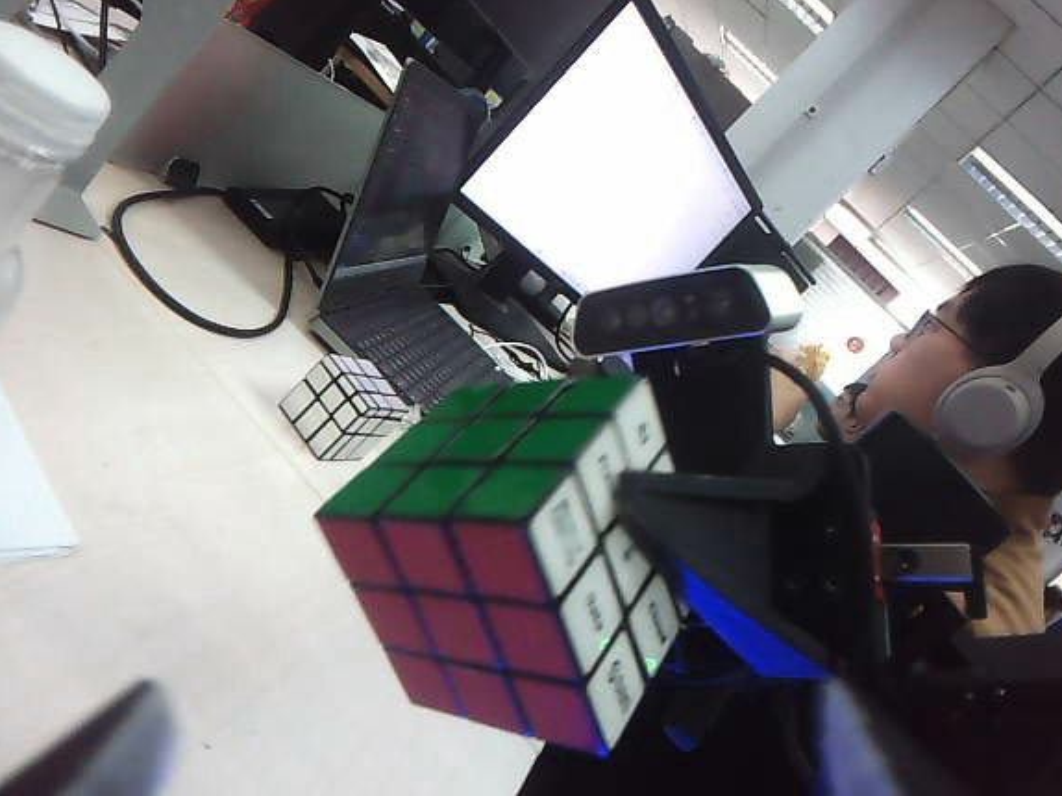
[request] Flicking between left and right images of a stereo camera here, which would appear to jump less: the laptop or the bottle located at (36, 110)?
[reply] The laptop.
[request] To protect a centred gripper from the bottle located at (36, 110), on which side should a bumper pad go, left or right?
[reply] Left.
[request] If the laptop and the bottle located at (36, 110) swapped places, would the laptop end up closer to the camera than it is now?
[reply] Yes.
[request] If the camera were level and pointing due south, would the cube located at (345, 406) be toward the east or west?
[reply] East.
